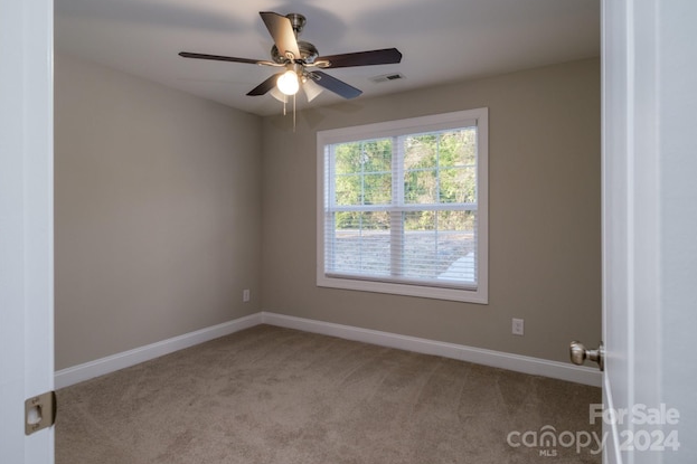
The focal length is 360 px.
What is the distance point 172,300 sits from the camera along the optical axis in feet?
11.4

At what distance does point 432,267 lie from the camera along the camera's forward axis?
11.3 ft

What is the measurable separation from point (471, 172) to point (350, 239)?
1411 mm

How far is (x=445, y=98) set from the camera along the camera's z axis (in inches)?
131

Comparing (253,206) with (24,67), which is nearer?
(24,67)

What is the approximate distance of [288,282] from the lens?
4.27 meters

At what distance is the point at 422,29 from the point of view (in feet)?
7.88

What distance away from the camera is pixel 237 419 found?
226 cm

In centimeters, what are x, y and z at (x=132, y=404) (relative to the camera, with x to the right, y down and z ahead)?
(-146, 116, 245)

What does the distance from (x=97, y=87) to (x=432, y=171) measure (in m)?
2.90

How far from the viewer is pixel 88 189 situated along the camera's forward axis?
285cm

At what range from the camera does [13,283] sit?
545mm

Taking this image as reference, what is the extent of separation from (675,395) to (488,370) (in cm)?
299

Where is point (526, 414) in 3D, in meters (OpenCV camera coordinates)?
(1.14, 1.17, 2.35)

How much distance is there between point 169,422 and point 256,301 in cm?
218

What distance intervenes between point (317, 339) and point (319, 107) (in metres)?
2.51

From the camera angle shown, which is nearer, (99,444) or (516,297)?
(99,444)

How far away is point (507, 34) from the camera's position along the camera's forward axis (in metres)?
2.45

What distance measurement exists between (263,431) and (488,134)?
2820 millimetres

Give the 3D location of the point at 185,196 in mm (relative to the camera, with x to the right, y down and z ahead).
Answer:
(-1610, -354, 3571)

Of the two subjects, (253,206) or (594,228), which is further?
(253,206)

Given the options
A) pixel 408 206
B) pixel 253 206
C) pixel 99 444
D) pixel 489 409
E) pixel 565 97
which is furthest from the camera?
pixel 253 206

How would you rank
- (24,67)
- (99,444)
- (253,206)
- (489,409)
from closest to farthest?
(24,67), (99,444), (489,409), (253,206)
